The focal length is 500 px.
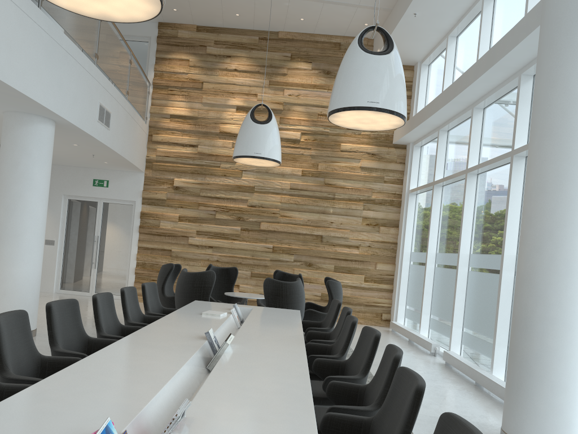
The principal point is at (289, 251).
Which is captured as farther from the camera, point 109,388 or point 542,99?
point 542,99

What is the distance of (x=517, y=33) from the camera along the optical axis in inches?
238

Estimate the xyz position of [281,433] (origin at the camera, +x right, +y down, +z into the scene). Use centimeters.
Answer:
(-3, 83, 229)

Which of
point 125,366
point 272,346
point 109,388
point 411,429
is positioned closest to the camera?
point 411,429

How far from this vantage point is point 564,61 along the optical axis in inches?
172

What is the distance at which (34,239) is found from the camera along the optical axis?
698 cm

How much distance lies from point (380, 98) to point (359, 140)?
674 cm

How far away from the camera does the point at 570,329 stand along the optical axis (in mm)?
4273

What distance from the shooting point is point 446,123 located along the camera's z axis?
9.49 metres

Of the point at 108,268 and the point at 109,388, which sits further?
the point at 108,268

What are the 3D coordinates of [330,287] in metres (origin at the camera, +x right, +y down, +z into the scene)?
(0.72, 0.62, 8.65)

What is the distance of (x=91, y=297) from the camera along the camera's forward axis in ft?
39.4

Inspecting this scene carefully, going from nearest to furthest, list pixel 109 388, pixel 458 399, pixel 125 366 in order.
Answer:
pixel 109 388 → pixel 125 366 → pixel 458 399

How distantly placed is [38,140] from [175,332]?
4.09 meters

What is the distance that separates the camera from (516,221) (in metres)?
6.71

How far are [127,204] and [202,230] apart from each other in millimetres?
1978

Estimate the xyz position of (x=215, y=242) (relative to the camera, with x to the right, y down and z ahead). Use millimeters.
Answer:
(-1750, -227, 11893)

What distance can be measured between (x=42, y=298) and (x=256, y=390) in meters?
9.64

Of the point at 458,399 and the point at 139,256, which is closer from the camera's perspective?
the point at 458,399

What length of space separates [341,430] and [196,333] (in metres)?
2.00

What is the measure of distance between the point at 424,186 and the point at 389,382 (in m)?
7.87

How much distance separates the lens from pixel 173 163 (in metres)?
12.0

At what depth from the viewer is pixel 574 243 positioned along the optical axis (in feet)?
14.0
